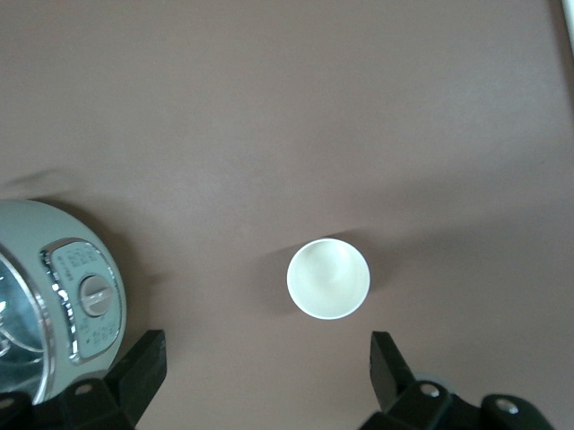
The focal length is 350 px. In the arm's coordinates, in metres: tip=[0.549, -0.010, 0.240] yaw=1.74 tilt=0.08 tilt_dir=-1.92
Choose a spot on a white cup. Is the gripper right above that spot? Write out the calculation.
White cup: at (327, 272)
Where the gripper would land: (292, 273)
Offset right in the image ≈ 0.037 m
Offset up in the image ≈ -0.011 m
Image right, in the arm's axes = (cos(yaw), sin(yaw)) = (cos(1.74), sin(1.74)) = (-0.168, 0.986)
Image up, in the arm's axes = (-sin(yaw), cos(yaw)) = (-0.986, -0.168)
Move = offset right × image right + offset up × image up = 0.037 × (-0.168, 0.986) + (-0.011) × (-0.986, -0.168) = (0.005, 0.038) m
Goal = tip + move = (0.549, -0.010) + (0.005, 0.038) = (0.554, 0.028) m
Distance to move = √(0.005² + 0.038²) = 0.038 m
Lined up (within 0.02 m)? 0.038 ≥ 0.02, so no
